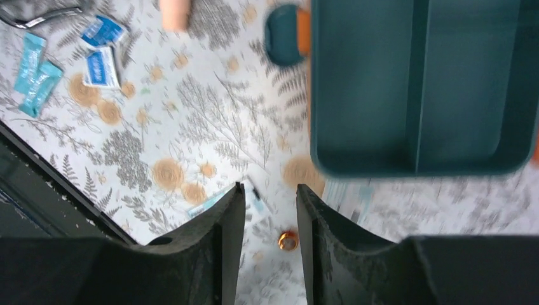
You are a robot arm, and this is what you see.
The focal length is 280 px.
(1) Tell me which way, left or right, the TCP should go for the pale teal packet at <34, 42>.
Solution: left
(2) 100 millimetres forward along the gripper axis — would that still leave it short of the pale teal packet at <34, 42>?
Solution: yep
